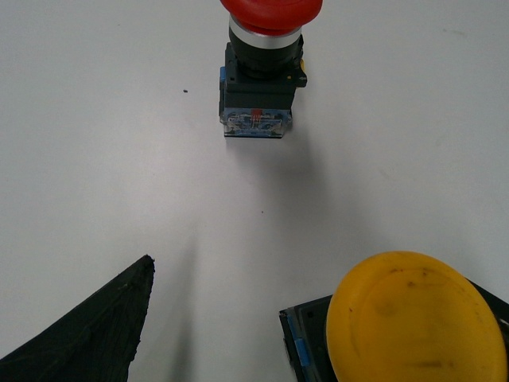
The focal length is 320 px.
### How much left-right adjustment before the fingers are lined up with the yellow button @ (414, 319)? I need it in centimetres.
It comes to 2.5 centimetres right.

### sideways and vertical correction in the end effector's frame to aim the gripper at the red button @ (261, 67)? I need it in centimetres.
Go 0.6 centimetres left and 5.1 centimetres up.

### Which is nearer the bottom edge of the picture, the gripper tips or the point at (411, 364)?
The point at (411, 364) is nearer the bottom of the picture than the gripper tips.

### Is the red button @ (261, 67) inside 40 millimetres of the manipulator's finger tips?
no

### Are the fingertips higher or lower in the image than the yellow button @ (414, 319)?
In the image, the fingertips appear higher than the yellow button @ (414, 319).

